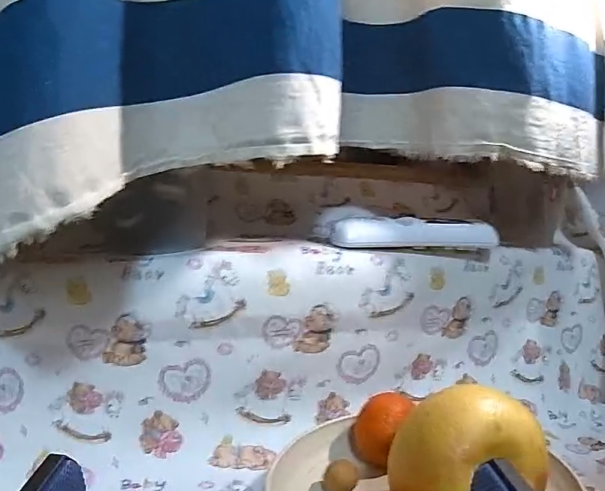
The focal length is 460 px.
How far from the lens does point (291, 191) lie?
0.448 m

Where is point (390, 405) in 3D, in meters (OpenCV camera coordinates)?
(0.060, 0.105, 0.291)

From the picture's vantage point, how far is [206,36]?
24.6 centimetres

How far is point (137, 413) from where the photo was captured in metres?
0.289

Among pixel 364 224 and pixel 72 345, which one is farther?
pixel 364 224

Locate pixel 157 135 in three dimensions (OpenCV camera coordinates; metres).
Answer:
(-0.083, -0.066, 0.255)

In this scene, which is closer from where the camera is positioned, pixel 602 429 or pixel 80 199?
pixel 80 199

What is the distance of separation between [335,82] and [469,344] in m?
0.256

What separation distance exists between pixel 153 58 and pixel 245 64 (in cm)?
5.4

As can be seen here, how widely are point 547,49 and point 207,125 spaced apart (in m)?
0.260

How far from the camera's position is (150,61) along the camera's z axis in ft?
0.795

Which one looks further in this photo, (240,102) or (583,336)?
(583,336)

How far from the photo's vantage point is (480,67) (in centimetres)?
30.7

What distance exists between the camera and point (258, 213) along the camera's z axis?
421mm

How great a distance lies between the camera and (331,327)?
1.092 feet

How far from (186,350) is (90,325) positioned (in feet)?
0.220

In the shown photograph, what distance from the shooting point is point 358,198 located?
47.2cm
